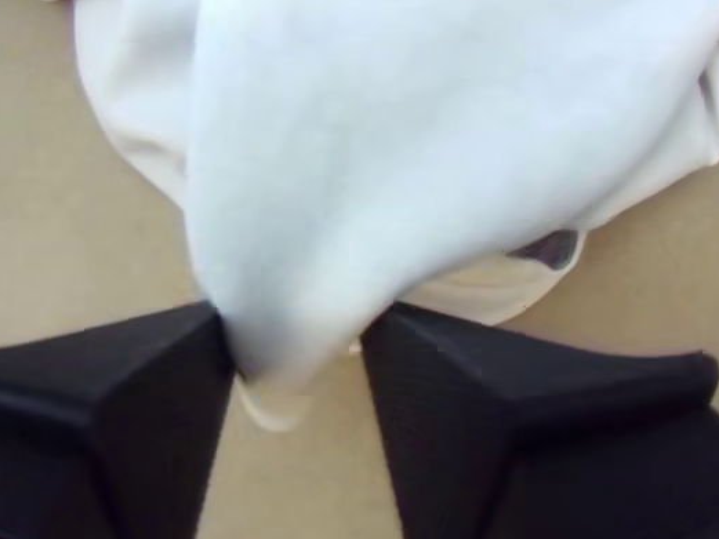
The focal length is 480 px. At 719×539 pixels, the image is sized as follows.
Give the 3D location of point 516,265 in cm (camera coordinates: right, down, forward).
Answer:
(4.5, 0.0, 13.2)

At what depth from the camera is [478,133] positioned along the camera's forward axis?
0.322 ft

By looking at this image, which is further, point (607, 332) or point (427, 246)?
point (607, 332)

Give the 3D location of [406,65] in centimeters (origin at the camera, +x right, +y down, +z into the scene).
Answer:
(1.1, -4.4, 9.6)

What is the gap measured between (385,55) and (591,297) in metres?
0.12

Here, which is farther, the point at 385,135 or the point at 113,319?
the point at 113,319

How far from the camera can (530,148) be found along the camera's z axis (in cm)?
9.9

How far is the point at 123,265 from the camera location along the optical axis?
16.3cm

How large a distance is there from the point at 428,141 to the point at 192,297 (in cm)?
10.6

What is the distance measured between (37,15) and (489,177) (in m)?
0.22

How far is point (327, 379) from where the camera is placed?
0.16 meters

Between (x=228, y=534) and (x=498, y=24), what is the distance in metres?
0.19

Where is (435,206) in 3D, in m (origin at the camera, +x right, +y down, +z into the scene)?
(0.016, -0.013, 0.098)

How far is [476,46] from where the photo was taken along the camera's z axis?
9.7 cm

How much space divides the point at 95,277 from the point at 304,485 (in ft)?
0.36

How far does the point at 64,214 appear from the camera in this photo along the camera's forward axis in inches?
6.46

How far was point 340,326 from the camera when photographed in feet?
0.33

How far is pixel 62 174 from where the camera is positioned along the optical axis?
0.540 feet

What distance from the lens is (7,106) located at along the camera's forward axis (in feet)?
0.54

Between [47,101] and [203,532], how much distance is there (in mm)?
195

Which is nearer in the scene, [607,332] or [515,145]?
[515,145]
